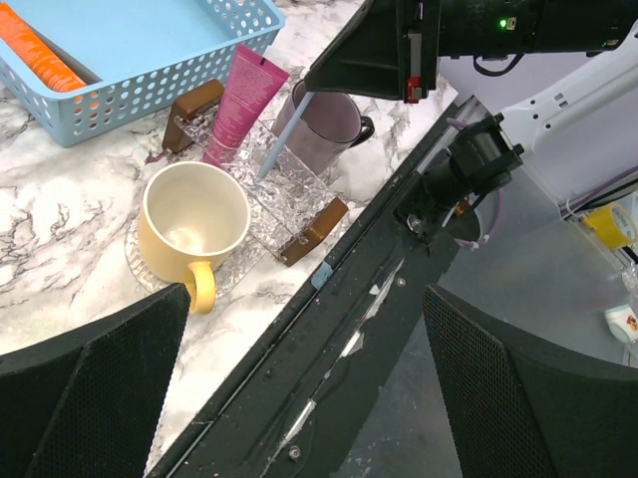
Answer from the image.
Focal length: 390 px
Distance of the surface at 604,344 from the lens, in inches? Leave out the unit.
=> 26.6
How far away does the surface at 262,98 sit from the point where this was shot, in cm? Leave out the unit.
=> 33.5
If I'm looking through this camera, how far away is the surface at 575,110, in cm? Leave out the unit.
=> 43.5
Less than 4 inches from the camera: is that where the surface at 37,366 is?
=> yes
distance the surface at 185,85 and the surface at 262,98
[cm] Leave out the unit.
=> 14.1
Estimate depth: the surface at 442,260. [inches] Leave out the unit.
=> 22.0
